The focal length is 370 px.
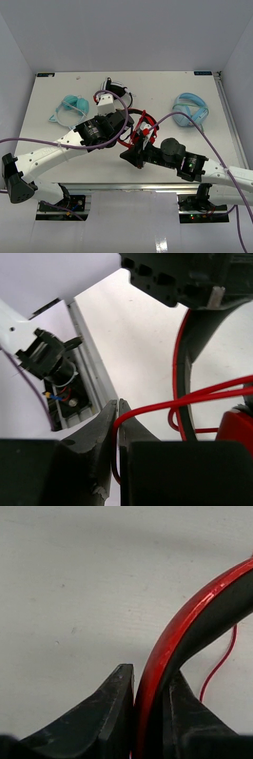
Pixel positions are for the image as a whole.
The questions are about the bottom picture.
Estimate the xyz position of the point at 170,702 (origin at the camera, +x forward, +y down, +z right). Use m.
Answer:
(0.101, 0.019, 0.012)

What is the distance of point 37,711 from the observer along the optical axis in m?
0.362

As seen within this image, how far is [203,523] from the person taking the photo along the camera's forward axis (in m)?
0.385

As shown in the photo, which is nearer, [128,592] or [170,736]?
[170,736]

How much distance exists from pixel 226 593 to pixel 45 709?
0.915ft

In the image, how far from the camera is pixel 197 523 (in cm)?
38.5

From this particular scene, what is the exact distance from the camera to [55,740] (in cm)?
7.6

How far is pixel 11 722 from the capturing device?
360 mm

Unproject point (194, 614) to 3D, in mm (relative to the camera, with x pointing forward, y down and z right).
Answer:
(116, -6, 22)

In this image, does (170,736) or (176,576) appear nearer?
(170,736)

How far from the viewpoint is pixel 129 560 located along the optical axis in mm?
378

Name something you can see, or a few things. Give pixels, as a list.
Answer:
- thin red cable (234,638)

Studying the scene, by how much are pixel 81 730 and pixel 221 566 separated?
330 millimetres

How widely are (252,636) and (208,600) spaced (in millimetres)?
281

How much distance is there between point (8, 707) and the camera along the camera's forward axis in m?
0.361

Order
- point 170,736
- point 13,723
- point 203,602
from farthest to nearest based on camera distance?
point 13,723, point 203,602, point 170,736

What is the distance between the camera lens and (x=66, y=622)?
14.57 inches

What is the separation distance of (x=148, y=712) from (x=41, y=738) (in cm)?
4.3
